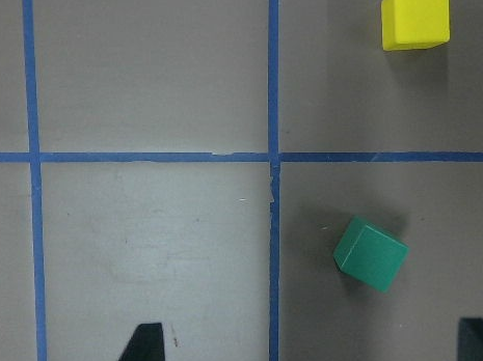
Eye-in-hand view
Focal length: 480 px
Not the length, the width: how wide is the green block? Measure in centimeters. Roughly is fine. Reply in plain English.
My estimate is 6 centimetres.

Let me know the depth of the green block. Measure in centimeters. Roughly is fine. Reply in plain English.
Its depth is about 45 centimetres.

